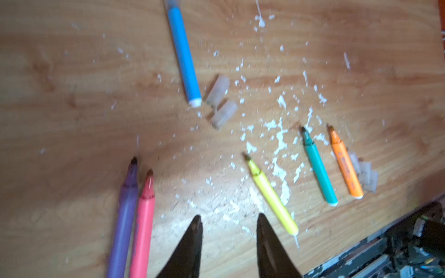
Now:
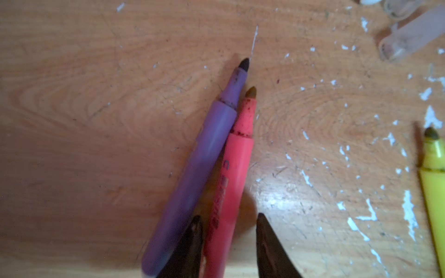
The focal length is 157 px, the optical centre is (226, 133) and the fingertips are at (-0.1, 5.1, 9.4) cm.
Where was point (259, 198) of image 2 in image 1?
[166, 226]
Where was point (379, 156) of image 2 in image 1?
[229, 176]
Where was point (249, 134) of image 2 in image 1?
[150, 195]
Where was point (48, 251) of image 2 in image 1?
out of view
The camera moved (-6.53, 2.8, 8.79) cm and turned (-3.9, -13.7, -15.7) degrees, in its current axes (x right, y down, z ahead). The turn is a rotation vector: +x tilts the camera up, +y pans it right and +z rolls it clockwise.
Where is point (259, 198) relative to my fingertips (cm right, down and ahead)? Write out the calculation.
Same point in image 1: (166, 226)
Lens distortion: small
Without the rotation = (166, 226) rotated by (3.9, 13.7, 15.7) degrees = (188, 194)
Disparity in x = 188 − 259 = -71 px
Pixels from centre = 188 − 226 = -38 px
Depth = (focal length × move right − pixels from centre × move ahead) ÷ disparity = (157 × (-6.53) − (-38) × 8.79) ÷ (-71) = (-1025.21 − (-334.02)) ÷ (-71) = -691.19 ÷ (-71) = 9.7 cm
Right of the camera ≈ 2.1 cm
Down from the camera ≈ 3.8 cm
Offset = (right, down, depth) − fingertips = (2.1, 3.8, 9.7) − (-0.1, 5.1, 9.4) = (2.2, -1.3, 0.3) cm
Would the fingertips close on that exact spot? maybe
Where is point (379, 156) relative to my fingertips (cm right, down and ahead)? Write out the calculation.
Same point in image 1: (229, 176)
Lens distortion: small
Without the rotation = (229, 176) rotated by (3.9, 13.7, 15.7) degrees = (256, 170)
Disparity in x = 256 − 379 = -123 px
Pixels from centre = 256 − 226 = 30 px
Depth = (focal length × move right − pixels from centre × move ahead) ÷ disparity = (157 × (-6.53) − 30 × 8.79) ÷ (-123) = (-1025.21 − 263.7) ÷ (-123) = -1288.91 ÷ (-123) = 10.5 cm
Right of the camera ≈ 10.3 cm
Down from the camera ≈ 1.4 cm
Offset = (right, down, depth) − fingertips = (10.3, 1.4, 10.5) − (-0.1, 5.1, 9.4) = (10.4, -3.7, 1.1) cm
Would the fingertips close on that exact spot? no
